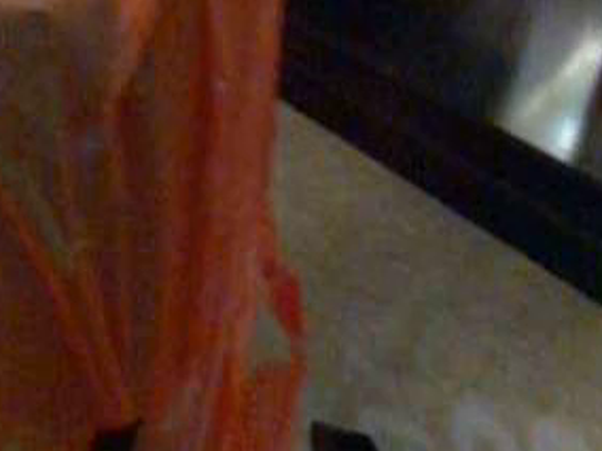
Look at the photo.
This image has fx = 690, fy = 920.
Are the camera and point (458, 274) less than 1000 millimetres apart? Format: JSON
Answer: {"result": true}
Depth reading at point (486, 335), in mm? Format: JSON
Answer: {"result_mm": 570}
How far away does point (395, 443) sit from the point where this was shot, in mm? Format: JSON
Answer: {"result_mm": 472}
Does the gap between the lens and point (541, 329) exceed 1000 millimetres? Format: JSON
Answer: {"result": false}
